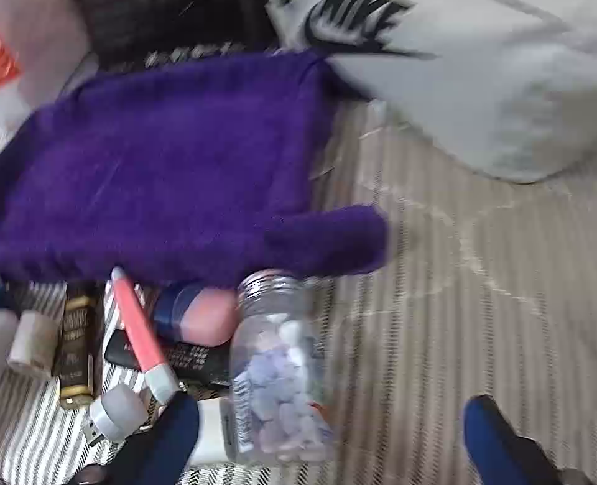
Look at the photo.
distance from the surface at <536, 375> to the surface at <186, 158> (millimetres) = 264
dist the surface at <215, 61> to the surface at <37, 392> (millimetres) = 290
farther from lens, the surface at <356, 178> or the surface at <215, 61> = surface at <215, 61>
